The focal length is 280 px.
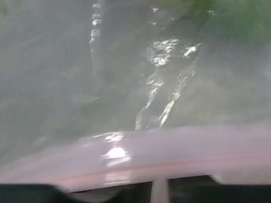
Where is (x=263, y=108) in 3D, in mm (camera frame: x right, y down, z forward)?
(89, 5, 184)

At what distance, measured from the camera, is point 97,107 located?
20.9 cm

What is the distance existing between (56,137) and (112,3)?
0.11m

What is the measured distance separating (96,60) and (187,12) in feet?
0.26

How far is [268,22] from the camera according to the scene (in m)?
0.19

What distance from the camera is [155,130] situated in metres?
0.20

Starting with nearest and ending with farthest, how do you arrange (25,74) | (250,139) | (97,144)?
(250,139), (97,144), (25,74)

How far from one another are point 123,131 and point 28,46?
0.10 meters

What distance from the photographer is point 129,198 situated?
77 mm

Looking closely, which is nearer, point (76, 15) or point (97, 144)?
point (97, 144)

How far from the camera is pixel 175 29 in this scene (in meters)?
0.21

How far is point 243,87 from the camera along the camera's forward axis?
0.623ft

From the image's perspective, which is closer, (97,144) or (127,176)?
(127,176)

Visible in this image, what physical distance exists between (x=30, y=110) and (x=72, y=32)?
0.223 ft

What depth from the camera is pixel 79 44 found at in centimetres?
22.1

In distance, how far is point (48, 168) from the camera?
0.20 meters

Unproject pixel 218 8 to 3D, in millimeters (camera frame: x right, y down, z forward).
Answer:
(63, -70, 202)
